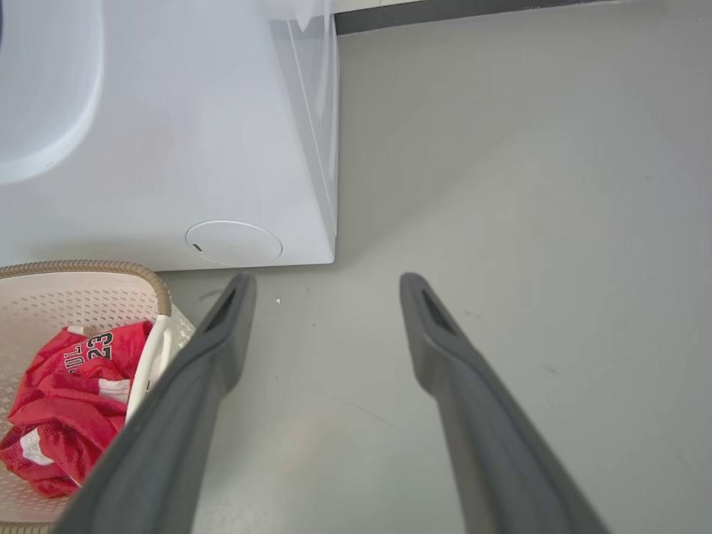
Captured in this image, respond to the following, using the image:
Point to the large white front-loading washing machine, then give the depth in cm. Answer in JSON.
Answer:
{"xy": [182, 110], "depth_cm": 24.7}

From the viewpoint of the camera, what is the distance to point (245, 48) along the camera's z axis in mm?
210

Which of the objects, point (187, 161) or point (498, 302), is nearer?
point (187, 161)

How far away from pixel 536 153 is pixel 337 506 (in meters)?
0.535

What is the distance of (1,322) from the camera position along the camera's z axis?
40.3 centimetres

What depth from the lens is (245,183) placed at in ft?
1.060

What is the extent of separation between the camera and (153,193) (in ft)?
1.088

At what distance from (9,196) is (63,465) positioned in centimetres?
27.3

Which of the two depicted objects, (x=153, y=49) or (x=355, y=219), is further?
(x=355, y=219)

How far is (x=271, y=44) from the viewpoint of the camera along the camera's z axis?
8.50 inches

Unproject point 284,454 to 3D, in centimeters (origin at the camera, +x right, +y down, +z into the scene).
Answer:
(-8.1, 21.1, 40.6)

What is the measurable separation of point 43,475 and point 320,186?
0.427 metres

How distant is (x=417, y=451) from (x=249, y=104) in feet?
1.224

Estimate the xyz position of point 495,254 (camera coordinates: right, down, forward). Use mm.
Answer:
(180, -18, 494)

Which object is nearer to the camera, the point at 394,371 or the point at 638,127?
the point at 394,371

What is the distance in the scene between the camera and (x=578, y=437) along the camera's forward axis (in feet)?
1.292

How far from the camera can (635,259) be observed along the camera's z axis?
473 millimetres

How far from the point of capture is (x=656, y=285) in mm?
456
